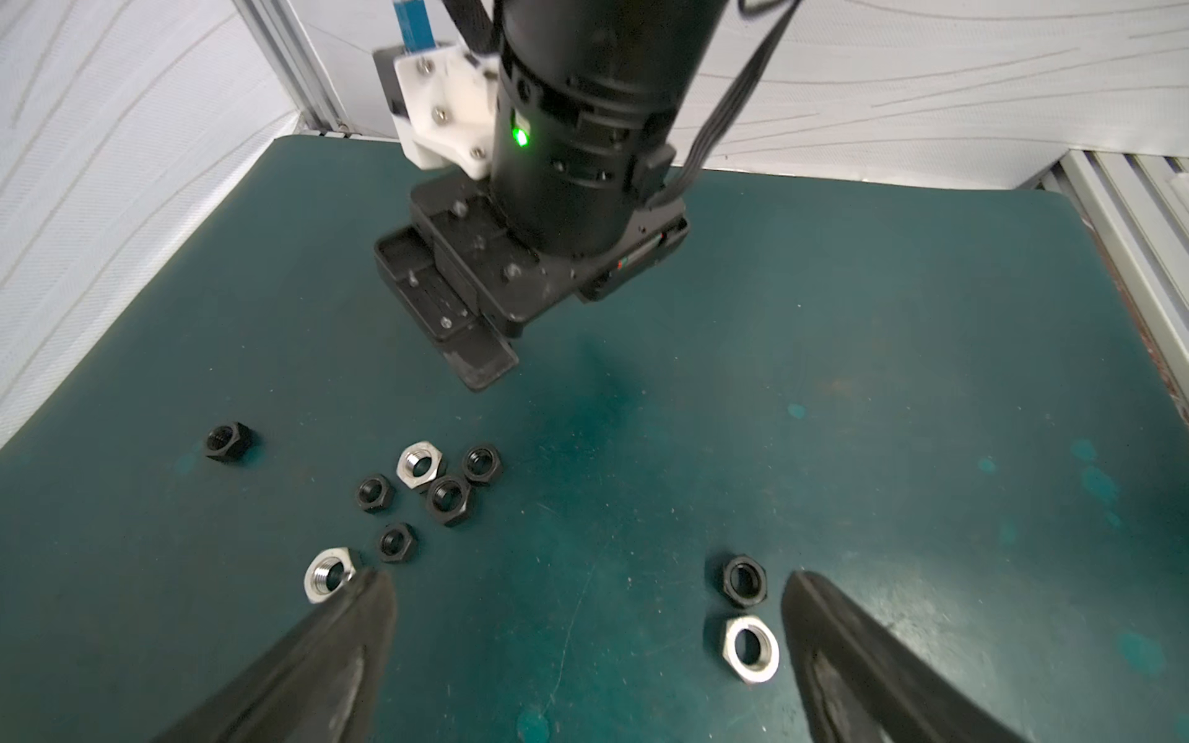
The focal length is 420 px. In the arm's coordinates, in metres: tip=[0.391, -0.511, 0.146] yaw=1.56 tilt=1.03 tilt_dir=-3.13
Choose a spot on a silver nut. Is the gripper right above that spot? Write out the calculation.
Silver nut: pixel (332, 568)
Where the gripper would land: (600, 618)
Gap right in the picture ≈ -0.137 m
Gap up in the picture ≈ 0.022 m
Picture right, in the arm's axes = (cos(yaw), sin(yaw)) = (cos(1.56), sin(1.56)) = (0.011, 1.000)
Picture up, in the arm's axes = (-sin(yaw), cos(yaw)) = (-1.000, 0.011)
Move = gap right · picture right + gap up · picture up = -0.137 · (0.011, 1.000) + 0.022 · (-1.000, 0.011) = (-0.024, -0.137) m
Goal = tip + move = (0.391, -0.511) + (-0.024, -0.137) = (0.367, -0.648) m
Length of the move = √((-0.024)² + (-0.137)²) = 0.139 m
Lined up (within 0.02 m)? 0.139 ≥ 0.02, so no
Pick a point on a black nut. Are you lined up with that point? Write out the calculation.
Black nut: pixel (229, 439)
Where the gripper would land: (600, 618)
Gap right in the picture ≈ -0.223 m
Gap up in the picture ≈ 0.089 m
Picture right, in the arm's axes = (cos(yaw), sin(yaw)) = (cos(1.56), sin(1.56)) = (0.011, 1.000)
Picture up, in the arm's axes = (-sin(yaw), cos(yaw)) = (-1.000, 0.011)
Move = gap right · picture right + gap up · picture up = -0.223 · (0.011, 1.000) + 0.089 · (-1.000, 0.011) = (-0.091, -0.222) m
Goal = tip + move = (0.391, -0.511) + (-0.091, -0.222) = (0.300, -0.733) m
Length of the move = √((-0.091)² + (-0.222)²) = 0.240 m
Lined up (within 0.02 m)? 0.240 ≥ 0.02, so no
